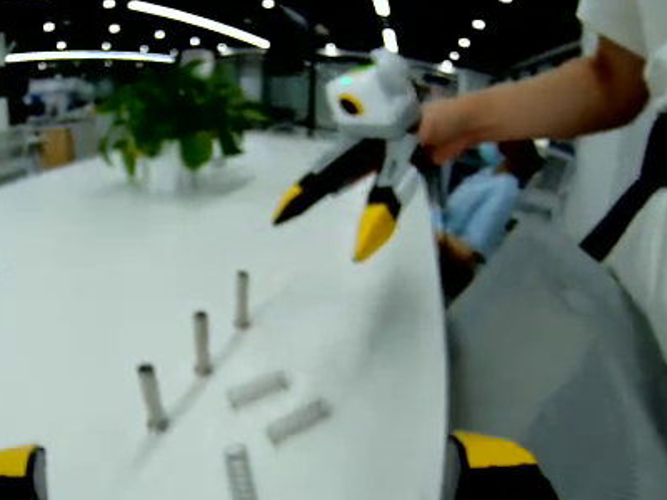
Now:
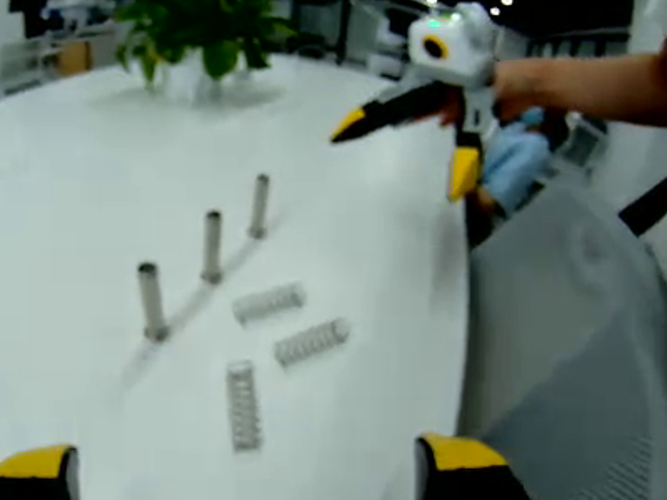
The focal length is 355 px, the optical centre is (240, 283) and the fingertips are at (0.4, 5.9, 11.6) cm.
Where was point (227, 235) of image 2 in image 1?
[214, 332]
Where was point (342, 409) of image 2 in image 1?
[331, 477]
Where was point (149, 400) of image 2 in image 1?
[156, 483]
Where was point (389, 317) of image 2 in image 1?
[369, 389]
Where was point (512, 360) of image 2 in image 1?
[499, 409]
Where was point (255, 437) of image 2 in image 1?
out of view
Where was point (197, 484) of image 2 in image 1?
out of view
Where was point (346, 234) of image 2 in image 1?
[323, 315]
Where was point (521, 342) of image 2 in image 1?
[499, 389]
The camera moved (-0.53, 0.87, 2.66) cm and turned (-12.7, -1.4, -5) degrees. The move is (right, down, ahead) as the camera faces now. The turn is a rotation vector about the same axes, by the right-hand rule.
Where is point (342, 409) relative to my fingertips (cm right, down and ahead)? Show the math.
Match in image 1: (331, 477)
Lens distortion: too large to triangulate
Estimated depth ≈ 19.8 cm
Right of the camera ≈ 6.1 cm
Down from the camera ≈ 7.6 cm
Offset = (right, down, depth) - fingertips = (6.1, 7.6, 19.8) - (0.4, 5.9, 11.6) = (5.7, 1.7, 8.2) cm
Would closing now pinch that exact spot? no
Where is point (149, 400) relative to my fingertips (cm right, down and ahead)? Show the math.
Match in image 1: (156, 483)
Lens distortion: too large to triangulate
Estimated depth ≈ 19.2 cm
Right of the camera ≈ -5.3 cm
Down from the camera ≈ 6.8 cm
Offset = (right, down, depth) - fingertips = (-5.3, 6.8, 19.2) - (0.4, 5.9, 11.6) = (-5.7, 0.9, 7.6) cm
Would closing now pinch that exact spot? no
